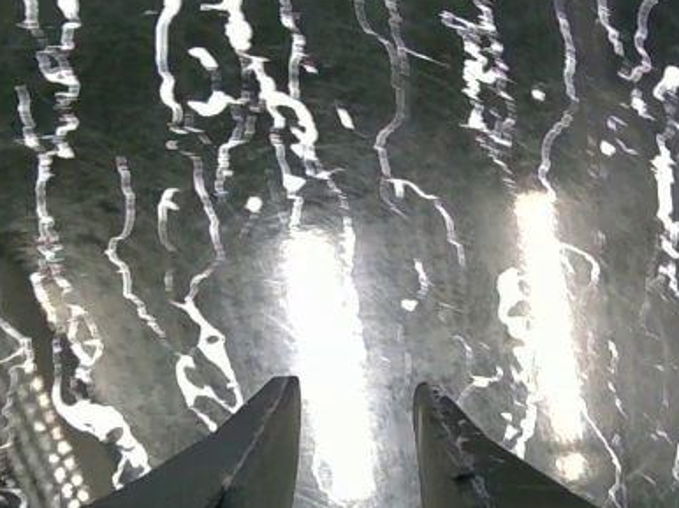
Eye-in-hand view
[request] please estimate depth for point (519, 109)
Give it in centimetres.
[reply] 35.1 cm or so.
[request] How far off is point (213, 232) from whoever took this picture, in centimetres?
[reply] Roughly 31.9 cm.
[request] Using depth, how far is point (313, 262) from point (108, 276), in centimetres?
[reply] My estimate is 9.4 cm.
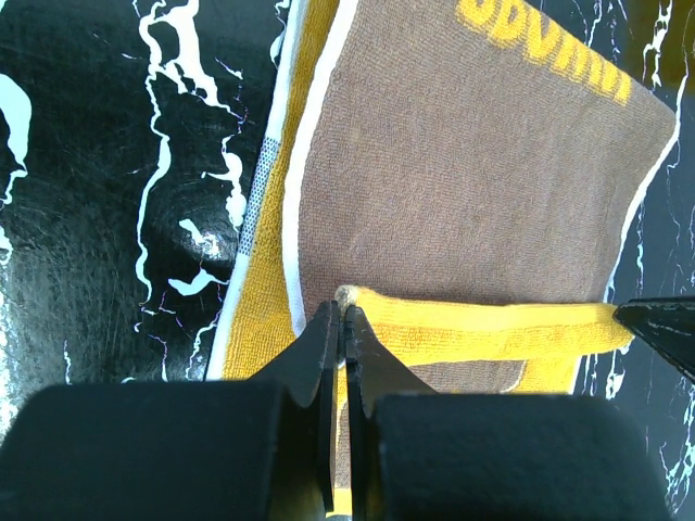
[request] please estimate depth for point (484, 367)
Give it in centimetres.
[reply] 23.9 cm or so.
[request] How far off is point (104, 323) from whoever took this picture, in centimetres?
[reply] Roughly 15.2 cm.
[request] Using depth, how far is point (104, 323) from point (648, 424), in centimetres?
[reply] My estimate is 42.3 cm.
